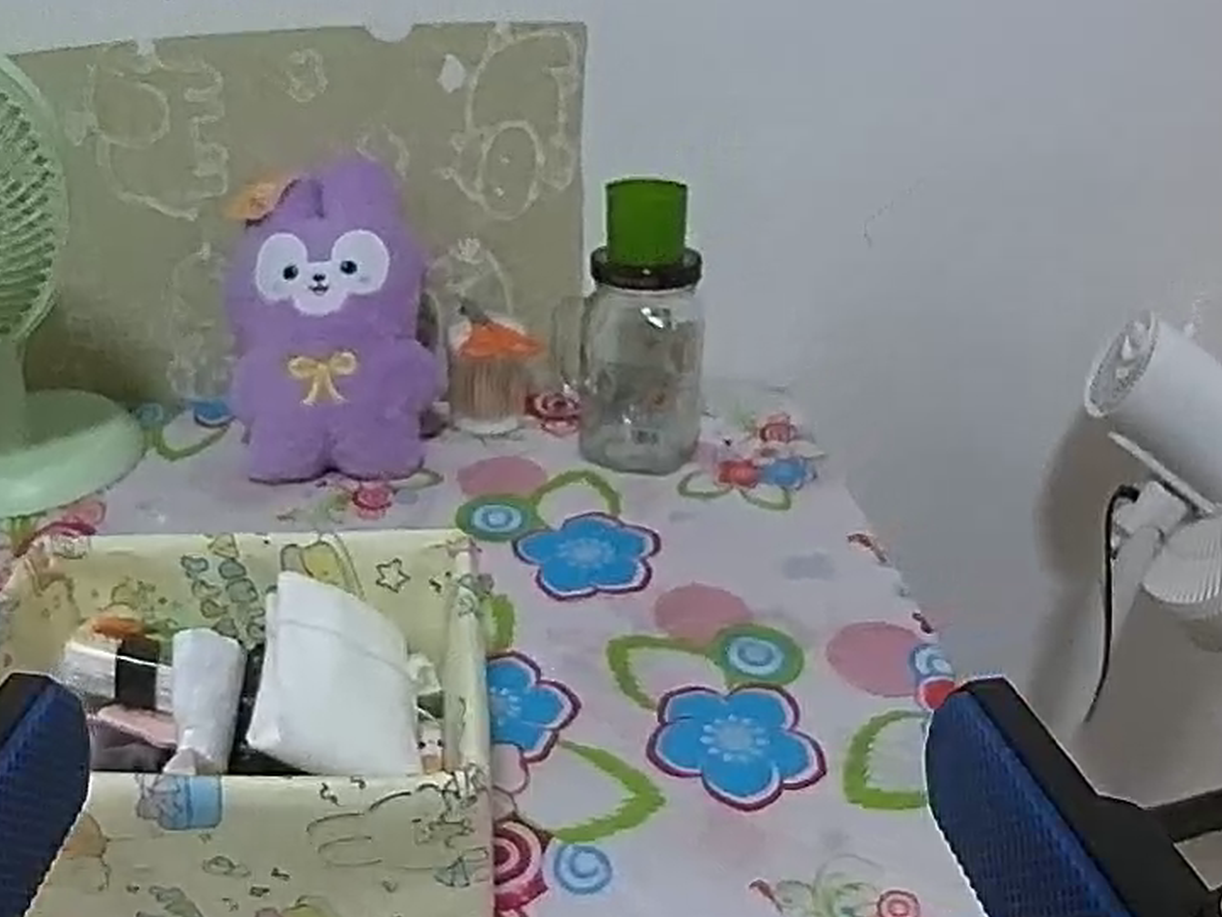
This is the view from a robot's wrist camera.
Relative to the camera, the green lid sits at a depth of 630 millimeters.
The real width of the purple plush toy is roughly 126 millimeters.
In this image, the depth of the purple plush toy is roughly 662 millimeters.
